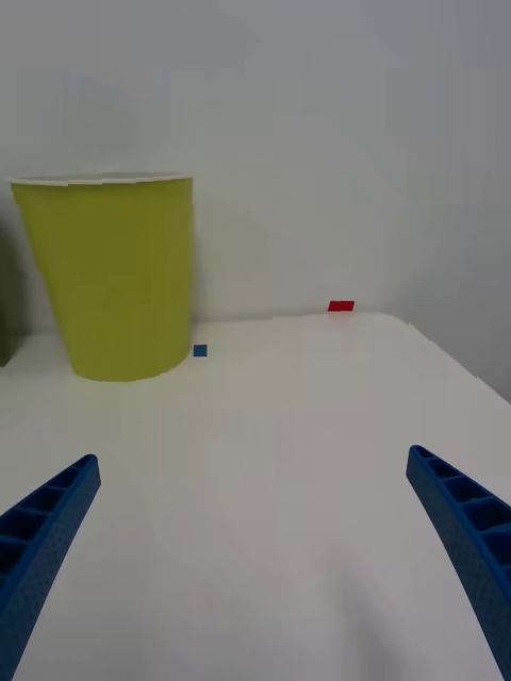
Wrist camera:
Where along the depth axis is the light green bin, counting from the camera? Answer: 17.4 inches
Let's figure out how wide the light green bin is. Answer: 6.8 inches
